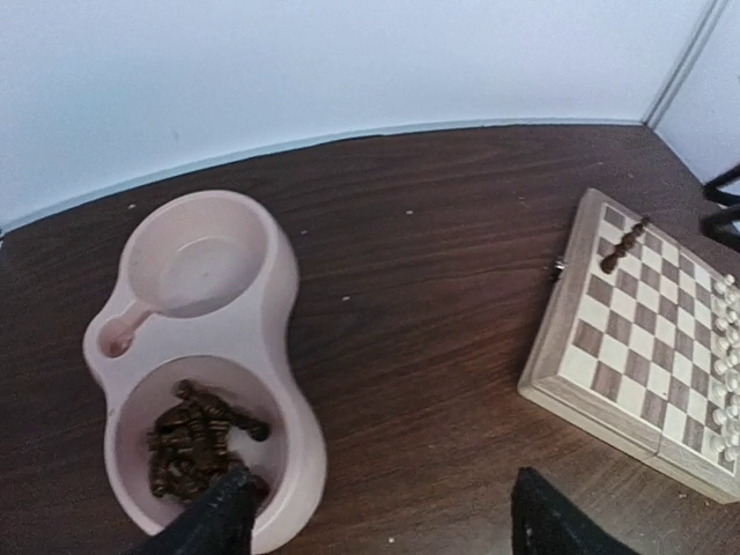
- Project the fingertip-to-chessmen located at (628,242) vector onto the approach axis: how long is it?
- 25 cm
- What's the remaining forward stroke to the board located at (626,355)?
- 19 cm
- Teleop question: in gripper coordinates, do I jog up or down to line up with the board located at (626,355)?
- down
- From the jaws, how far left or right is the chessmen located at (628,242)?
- right 24 cm
